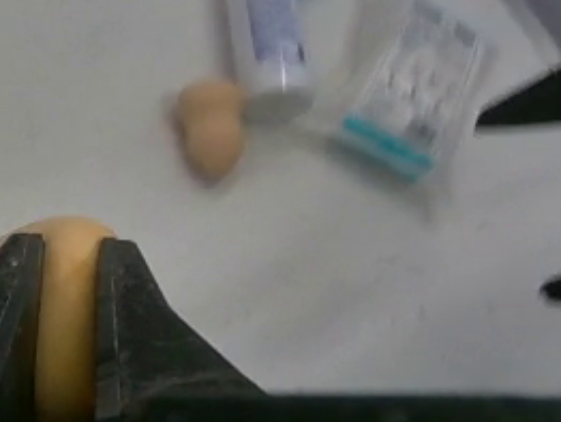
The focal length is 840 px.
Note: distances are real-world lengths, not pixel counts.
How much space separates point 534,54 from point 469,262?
0.193 metres

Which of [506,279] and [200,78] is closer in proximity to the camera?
[200,78]

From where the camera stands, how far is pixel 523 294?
0.579m

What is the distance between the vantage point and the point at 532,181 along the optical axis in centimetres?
62.0

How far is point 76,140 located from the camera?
1.534ft

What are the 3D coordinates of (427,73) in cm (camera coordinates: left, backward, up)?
(-8.9, -55.0, 8.6)

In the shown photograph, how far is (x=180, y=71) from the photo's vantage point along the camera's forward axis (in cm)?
51.8

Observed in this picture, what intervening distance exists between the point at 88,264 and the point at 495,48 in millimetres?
567

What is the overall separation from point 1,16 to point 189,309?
0.204 meters

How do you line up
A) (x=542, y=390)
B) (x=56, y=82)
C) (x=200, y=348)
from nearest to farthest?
(x=200, y=348) → (x=56, y=82) → (x=542, y=390)

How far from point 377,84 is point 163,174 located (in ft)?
0.477

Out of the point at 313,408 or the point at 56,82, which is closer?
the point at 313,408

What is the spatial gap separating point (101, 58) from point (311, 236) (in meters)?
0.165

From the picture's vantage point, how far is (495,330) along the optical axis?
55.7 centimetres

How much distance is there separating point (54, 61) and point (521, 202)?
32.7 centimetres

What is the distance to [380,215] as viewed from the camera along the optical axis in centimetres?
54.9

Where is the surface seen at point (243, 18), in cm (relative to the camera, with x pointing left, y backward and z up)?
(2.3, -51.4, 11.8)

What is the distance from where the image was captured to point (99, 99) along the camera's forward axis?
484 mm

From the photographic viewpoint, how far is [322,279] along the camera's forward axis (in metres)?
0.511

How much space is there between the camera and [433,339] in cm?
53.2

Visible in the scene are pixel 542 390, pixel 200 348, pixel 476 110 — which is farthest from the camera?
pixel 476 110

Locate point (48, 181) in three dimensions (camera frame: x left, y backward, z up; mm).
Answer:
(127, -451, 16)
